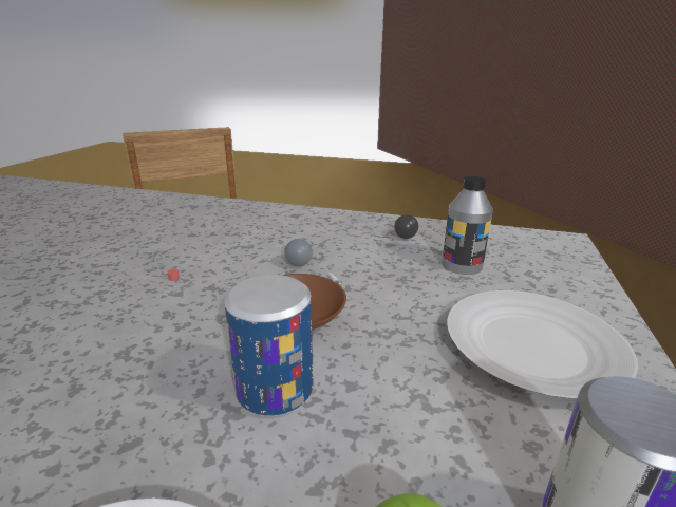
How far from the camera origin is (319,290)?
55.6cm

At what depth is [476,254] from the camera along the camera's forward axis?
2.019 ft

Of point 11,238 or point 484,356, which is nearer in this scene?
point 484,356

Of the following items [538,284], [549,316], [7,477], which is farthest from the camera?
[538,284]

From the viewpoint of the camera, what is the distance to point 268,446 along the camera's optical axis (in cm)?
35.3

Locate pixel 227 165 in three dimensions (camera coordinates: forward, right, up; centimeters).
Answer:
(184.9, -48.4, 38.7)

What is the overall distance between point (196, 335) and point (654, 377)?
492 millimetres

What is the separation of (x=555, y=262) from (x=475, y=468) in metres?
0.436

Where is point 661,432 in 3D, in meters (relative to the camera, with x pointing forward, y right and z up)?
(0.218, 0.167, -0.093)

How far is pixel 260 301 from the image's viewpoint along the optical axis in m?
0.351

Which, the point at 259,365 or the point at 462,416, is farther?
the point at 462,416

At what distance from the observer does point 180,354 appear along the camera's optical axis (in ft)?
1.505

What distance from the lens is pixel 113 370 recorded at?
43.5 cm

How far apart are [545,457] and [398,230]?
442mm

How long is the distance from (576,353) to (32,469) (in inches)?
20.46

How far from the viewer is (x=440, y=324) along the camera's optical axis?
513 millimetres

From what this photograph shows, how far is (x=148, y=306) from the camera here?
543 mm
